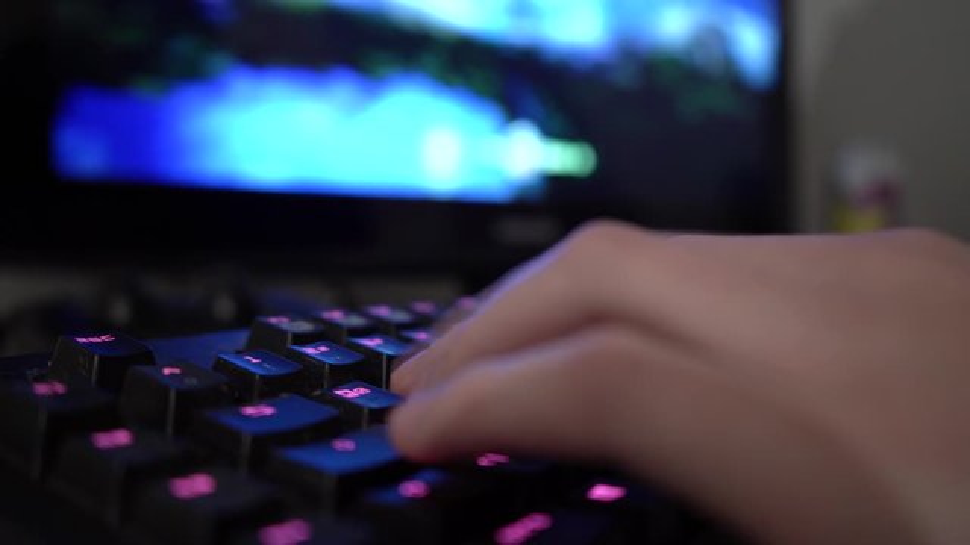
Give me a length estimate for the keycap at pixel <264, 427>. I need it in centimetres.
Estimated 2.5 centimeters.

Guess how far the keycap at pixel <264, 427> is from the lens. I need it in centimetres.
Approximately 20.2 centimeters.

